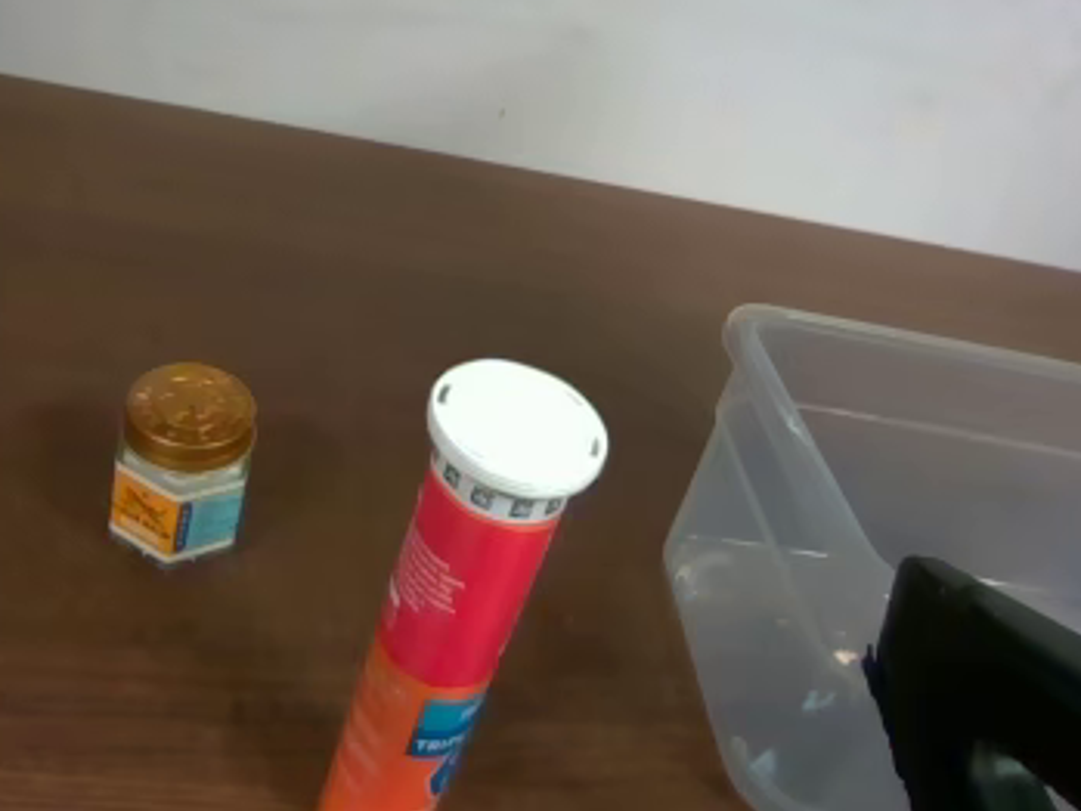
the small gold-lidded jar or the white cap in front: white cap
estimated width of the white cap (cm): 3
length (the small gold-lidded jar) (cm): 6
